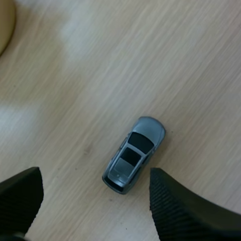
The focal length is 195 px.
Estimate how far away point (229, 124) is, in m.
0.159
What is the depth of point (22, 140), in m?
0.203
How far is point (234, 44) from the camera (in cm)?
17.0
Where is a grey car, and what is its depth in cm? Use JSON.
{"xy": [134, 154], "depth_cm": 15.1}
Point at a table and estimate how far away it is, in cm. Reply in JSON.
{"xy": [217, 75], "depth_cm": 16.8}
